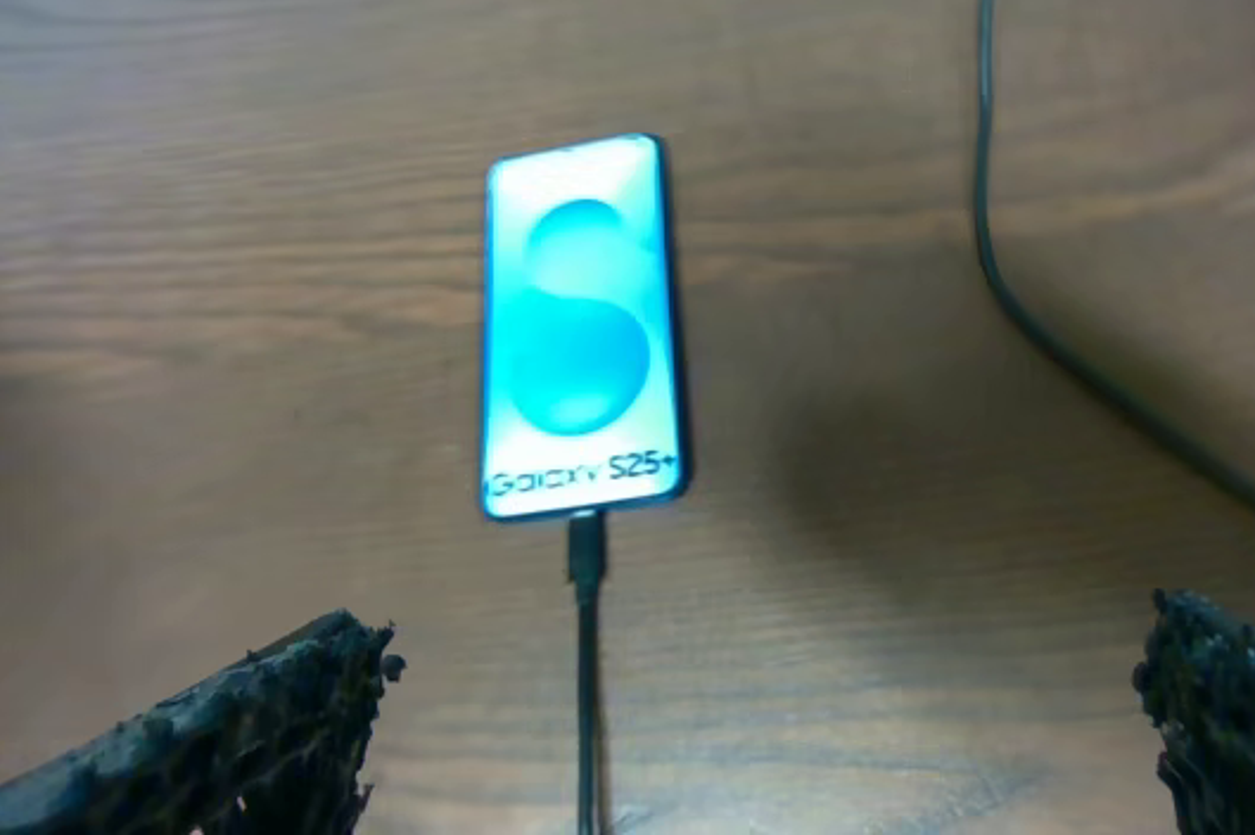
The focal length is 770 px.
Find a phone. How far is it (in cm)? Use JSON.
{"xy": [584, 416], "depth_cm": 27.8}
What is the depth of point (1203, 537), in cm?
24.4
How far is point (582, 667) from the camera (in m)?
0.254
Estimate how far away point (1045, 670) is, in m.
0.237
